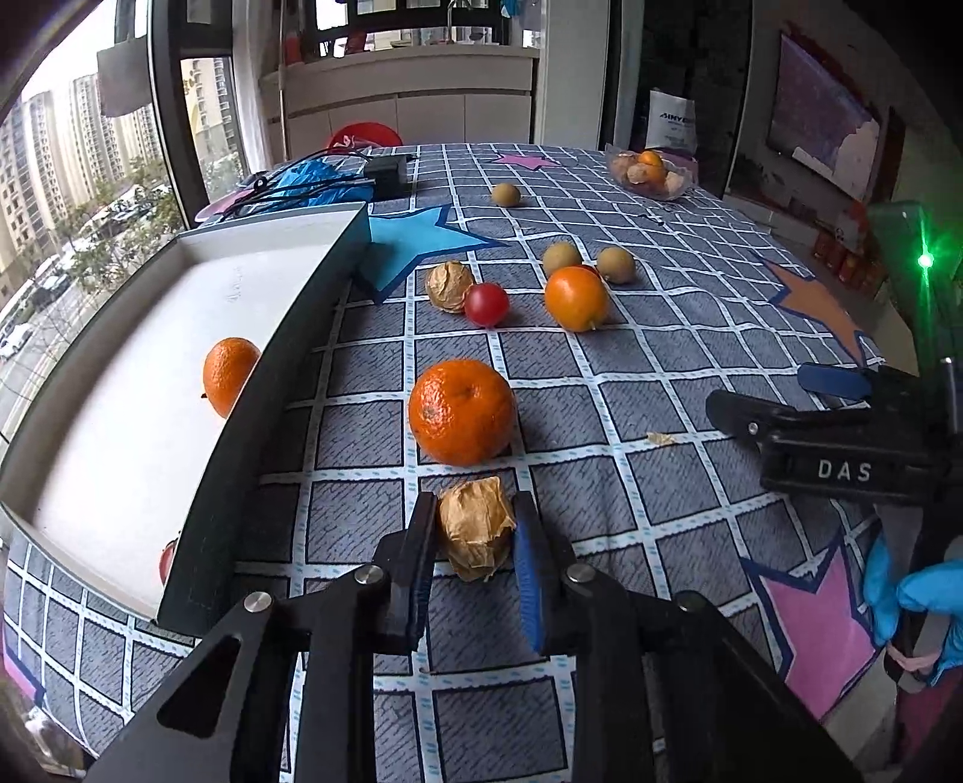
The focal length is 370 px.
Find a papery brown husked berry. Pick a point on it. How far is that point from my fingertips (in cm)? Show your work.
Where the fingertips would meet: pixel (471, 507), depth: about 13.1 cm
Papery brown husked berry: pixel (475, 533), depth: about 10.3 cm
Forward = object depth - fingertip depth = 10.3 - 13.1 = -2.8 cm
Right of the fingertips: about 0.1 cm
Down from the fingertips: about 0.1 cm
Total distance = sqrt(forward^2 + right^2 + down^2) = sqrt((-2.8)^2 + 0.1^2 + 0.1^2) = 2.8 cm
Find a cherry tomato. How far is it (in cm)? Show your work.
Location: (487, 305)
Opposite edges: (463, 305), (510, 305)
Size in the image = 510 - 463 = 47 px
Actual size: about 2.4 cm
Distance from the camera = focal length * actual size / size in the image = 370 * 2.4 / 47 = 18.9 cm
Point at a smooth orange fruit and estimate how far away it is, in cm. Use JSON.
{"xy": [576, 297], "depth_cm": 17.5}
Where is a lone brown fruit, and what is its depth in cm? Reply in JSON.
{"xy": [505, 193], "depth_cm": 30.3}
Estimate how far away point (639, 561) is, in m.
0.115
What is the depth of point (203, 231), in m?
0.245
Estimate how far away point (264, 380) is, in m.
0.134
